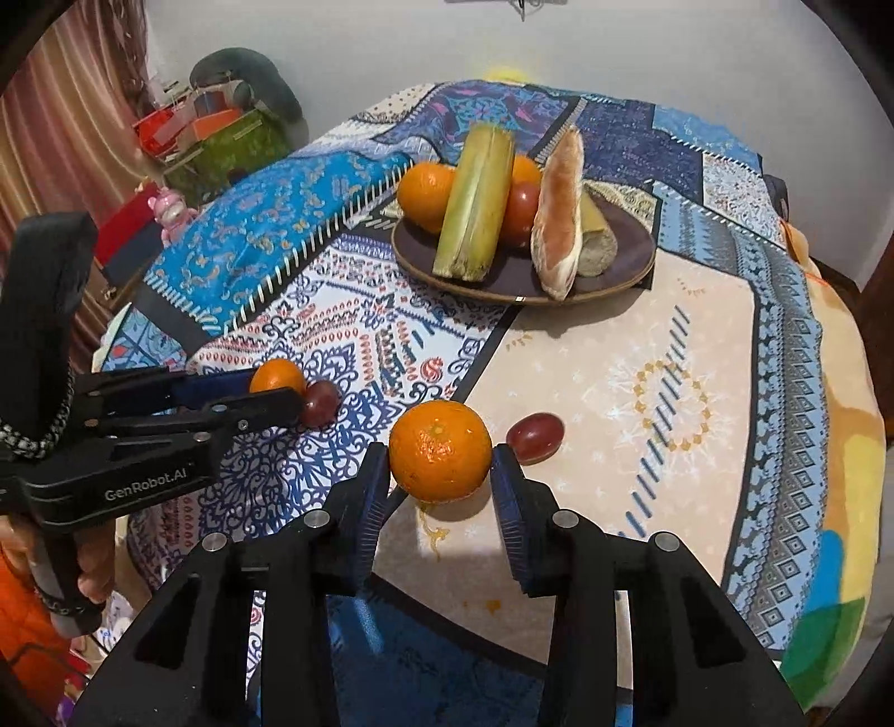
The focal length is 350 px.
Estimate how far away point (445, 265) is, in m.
0.183
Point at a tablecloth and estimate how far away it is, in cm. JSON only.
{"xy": [643, 347], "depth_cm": 17.6}
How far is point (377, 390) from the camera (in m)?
0.186
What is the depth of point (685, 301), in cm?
18.8
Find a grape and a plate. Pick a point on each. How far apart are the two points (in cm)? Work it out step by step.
Grape: at (320, 401), depth ≈ 17.4 cm
Plate: at (626, 274), depth ≈ 18.4 cm
Difference in the image plane ≈ 19.3 cm
Depth difference = 18.4 − 17.4 = 1.0 cm
Total distance = √(difference in the image plane² + depth difference²) = √(19.3² + 1.0²) = 19.3 cm
